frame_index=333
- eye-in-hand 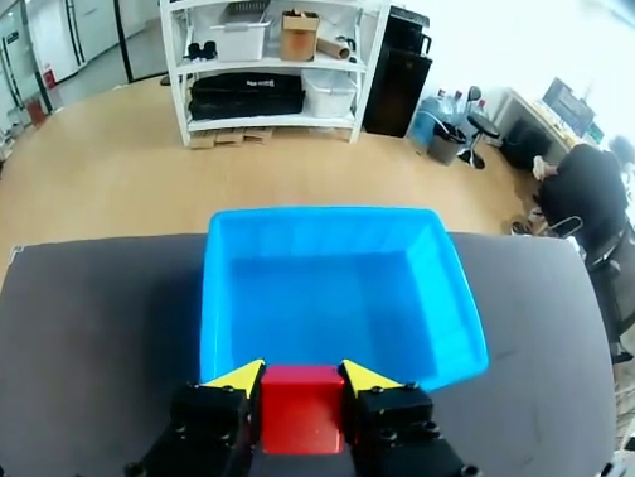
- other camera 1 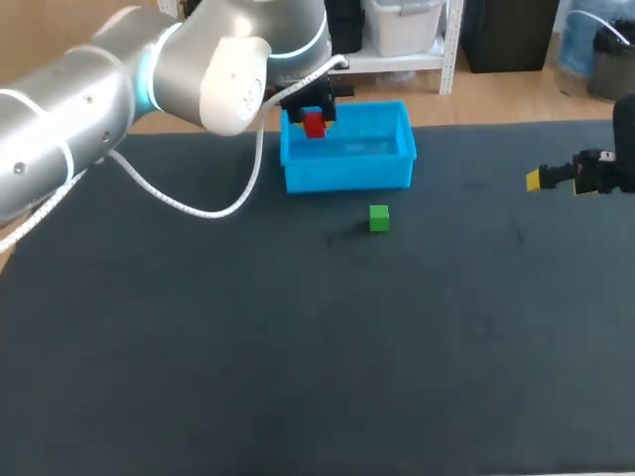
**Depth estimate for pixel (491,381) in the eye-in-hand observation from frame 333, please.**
228mm

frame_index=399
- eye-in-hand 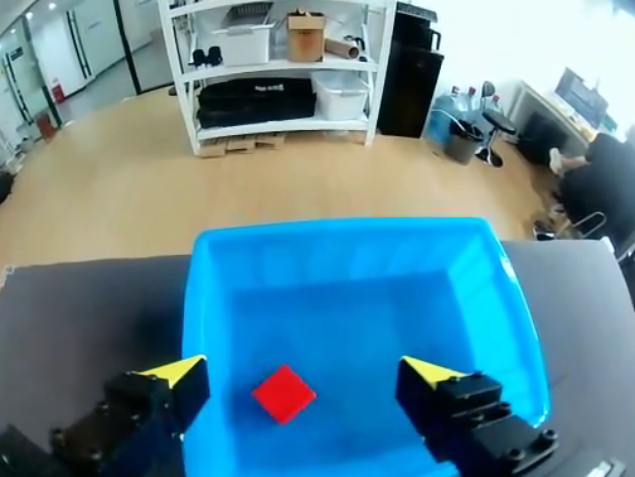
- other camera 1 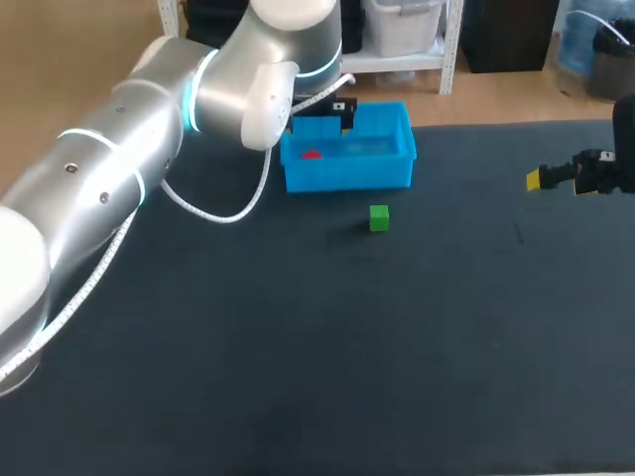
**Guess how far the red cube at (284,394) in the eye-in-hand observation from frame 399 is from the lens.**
140mm

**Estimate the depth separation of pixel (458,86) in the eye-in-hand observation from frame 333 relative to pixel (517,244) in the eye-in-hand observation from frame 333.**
1238mm

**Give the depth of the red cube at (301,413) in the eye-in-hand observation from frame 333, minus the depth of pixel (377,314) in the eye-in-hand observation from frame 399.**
-128mm

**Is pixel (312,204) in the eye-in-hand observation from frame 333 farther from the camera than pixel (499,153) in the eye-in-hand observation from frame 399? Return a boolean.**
False

